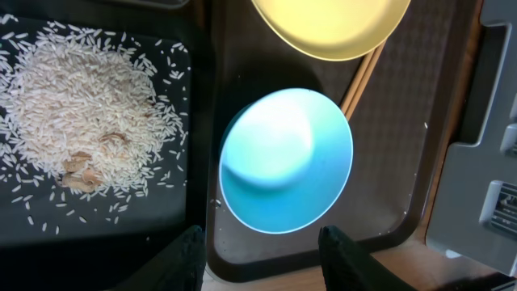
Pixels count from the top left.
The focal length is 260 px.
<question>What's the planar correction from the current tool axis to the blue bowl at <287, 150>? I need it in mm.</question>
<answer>27 mm right, 43 mm down.</answer>
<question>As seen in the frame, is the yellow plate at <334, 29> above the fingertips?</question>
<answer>Yes.</answer>
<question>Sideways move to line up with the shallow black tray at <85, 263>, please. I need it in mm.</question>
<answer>134 mm left.</answer>
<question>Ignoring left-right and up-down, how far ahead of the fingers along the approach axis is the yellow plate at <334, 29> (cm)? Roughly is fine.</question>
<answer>Approximately 20 cm.</answer>
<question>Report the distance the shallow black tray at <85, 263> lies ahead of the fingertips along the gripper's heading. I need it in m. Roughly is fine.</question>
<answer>Approximately 0.07 m.</answer>
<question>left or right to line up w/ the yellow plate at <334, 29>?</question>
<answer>Right.</answer>
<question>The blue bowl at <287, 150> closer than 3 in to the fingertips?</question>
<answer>No.</answer>
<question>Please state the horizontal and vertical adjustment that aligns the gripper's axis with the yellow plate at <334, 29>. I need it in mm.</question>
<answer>70 mm right, 63 mm up.</answer>
